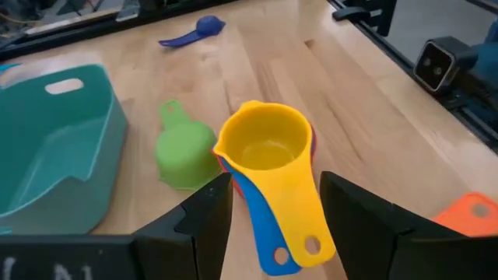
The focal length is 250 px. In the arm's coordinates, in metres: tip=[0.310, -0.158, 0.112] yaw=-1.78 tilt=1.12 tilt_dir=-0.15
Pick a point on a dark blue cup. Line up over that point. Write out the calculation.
Dark blue cup: pixel (261, 232)
Going straight down, the gripper lands at: (281, 248)
Offset right in the picture ≈ -0.012 m
Offset up in the picture ≈ 0.010 m
Picture right, in the arm's axes = (cos(yaw), sin(yaw)) = (cos(-1.78), sin(-1.78)) = (-0.208, -0.978)
Picture up, in the arm's axes = (-sin(yaw), cos(yaw)) = (0.978, -0.208)
Move = offset right × picture right + offset up × picture up = -0.012 × (-0.208, -0.978) + 0.010 × (0.978, -0.208) = (0.012, 0.010) m
New position = tip + move = (0.310, -0.158) + (0.012, 0.010) = (0.322, -0.148) m
Length of the move = √(0.012² + 0.010²) = 0.016 m
Already lined up (within 0.02 m)? 0.016 < 0.02, so yes
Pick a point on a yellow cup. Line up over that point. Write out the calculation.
Yellow cup: pixel (268, 152)
Going straight down, the gripper lands at: (281, 248)
Offset right in the picture ≈ -0.005 m
Offset up in the picture ≈ 0.097 m
Picture right, in the arm's axes = (cos(yaw), sin(yaw)) = (cos(-1.78), sin(-1.78)) = (-0.208, -0.978)
Picture up, in the arm's axes = (-sin(yaw), cos(yaw)) = (0.978, -0.208)
Move = offset right × picture right + offset up × picture up = -0.005 × (-0.208, -0.978) + 0.097 × (0.978, -0.208) = (0.096, -0.015) m
New position = tip + move = (0.310, -0.158) + (0.096, -0.015) = (0.406, -0.173) m
Length of the move = √(0.096² + (-0.015)²) = 0.097 m
Already lined up (within 0.02 m)? 0.097 ≥ 0.02, so no
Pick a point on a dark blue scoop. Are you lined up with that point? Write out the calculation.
Dark blue scoop: pixel (208, 26)
Going straight down, the gripper lands at: (281, 248)
Offset right in the picture ≈ -0.100 m
Offset up in the picture ≈ 0.421 m
Picture right, in the arm's axes = (cos(yaw), sin(yaw)) = (cos(-1.78), sin(-1.78)) = (-0.208, -0.978)
Picture up, in the arm's axes = (-sin(yaw), cos(yaw)) = (0.978, -0.208)
Move = offset right × picture right + offset up × picture up = -0.100 × (-0.208, -0.978) + 0.421 × (0.978, -0.208) = (0.433, 0.010) m
New position = tip + move = (0.310, -0.158) + (0.433, 0.010) = (0.743, -0.148) m
Length of the move = √(0.433² + 0.010²) = 0.433 m
Lined up (within 0.02 m)? 0.433 ≥ 0.02, so no
